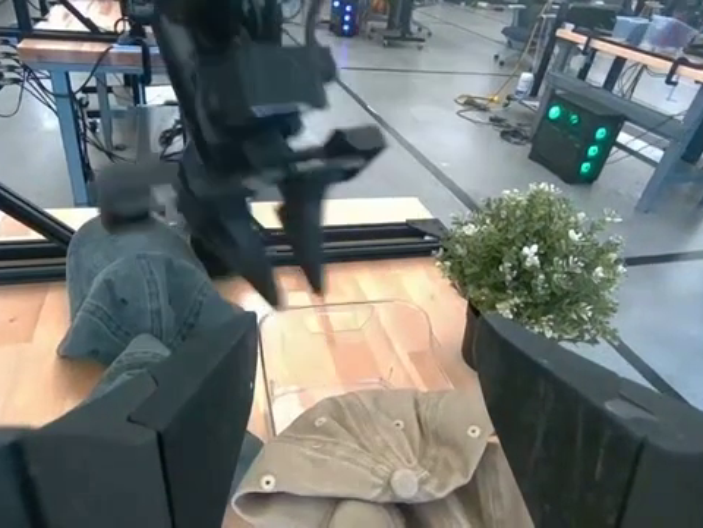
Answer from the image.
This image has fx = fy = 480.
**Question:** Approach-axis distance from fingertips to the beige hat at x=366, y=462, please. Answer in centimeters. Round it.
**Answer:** 12 cm

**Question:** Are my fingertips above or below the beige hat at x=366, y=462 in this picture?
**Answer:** above

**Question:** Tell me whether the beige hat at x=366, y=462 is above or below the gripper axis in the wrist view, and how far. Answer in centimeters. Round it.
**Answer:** down 15 cm

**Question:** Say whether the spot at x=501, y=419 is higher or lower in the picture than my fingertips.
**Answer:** lower

